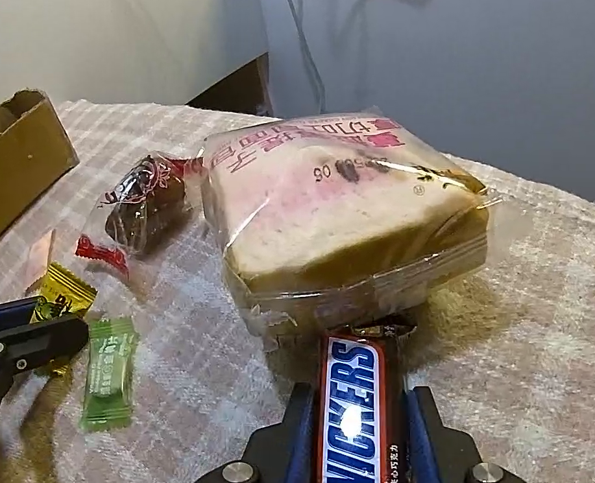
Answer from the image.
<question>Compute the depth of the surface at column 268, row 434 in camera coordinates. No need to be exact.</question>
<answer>Roughly 9cm</answer>
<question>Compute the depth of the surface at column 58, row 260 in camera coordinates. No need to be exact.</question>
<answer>Roughly 21cm</answer>
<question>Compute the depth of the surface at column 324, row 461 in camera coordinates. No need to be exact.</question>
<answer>Roughly 9cm</answer>
